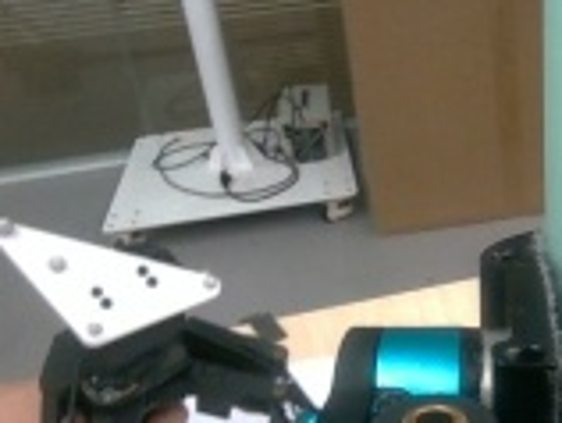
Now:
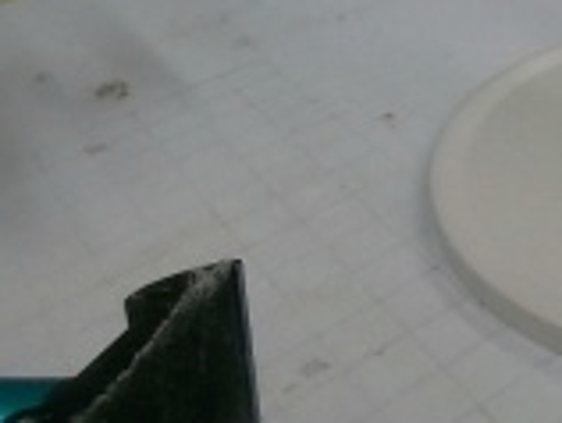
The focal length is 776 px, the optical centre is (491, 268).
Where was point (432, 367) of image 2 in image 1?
out of view
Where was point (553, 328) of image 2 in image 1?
out of view
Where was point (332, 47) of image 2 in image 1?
out of view
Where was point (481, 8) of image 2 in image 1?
out of view
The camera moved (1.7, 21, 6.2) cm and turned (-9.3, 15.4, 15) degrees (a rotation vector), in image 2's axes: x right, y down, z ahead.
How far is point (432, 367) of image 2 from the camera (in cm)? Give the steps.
Same point in image 1: out of view, so can't triangulate
Depth by eye ≈ 24.2 cm
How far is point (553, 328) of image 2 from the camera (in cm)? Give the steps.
Same point in image 1: out of view, so can't triangulate
Depth by eye ≈ 23.7 cm
